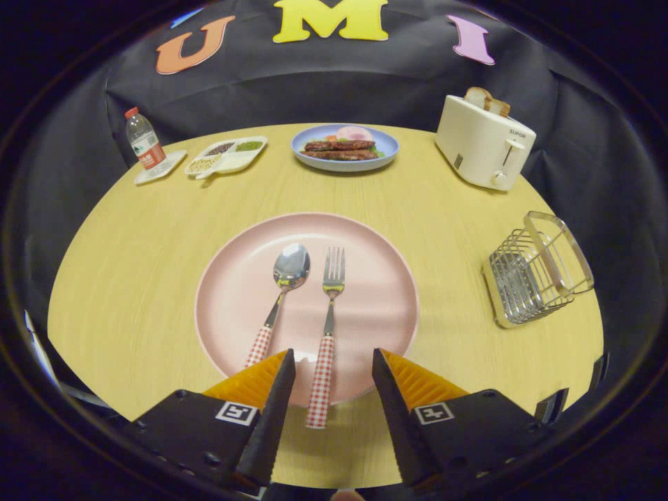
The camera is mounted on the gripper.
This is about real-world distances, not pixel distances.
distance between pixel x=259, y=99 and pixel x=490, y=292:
0.781 m
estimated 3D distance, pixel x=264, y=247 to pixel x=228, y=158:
0.266 m
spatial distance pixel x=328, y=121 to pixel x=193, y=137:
0.484 m
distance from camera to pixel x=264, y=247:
0.236 m
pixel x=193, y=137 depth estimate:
0.574 m
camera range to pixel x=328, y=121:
0.590 m
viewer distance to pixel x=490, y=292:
0.214 m
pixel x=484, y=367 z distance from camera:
0.157 m
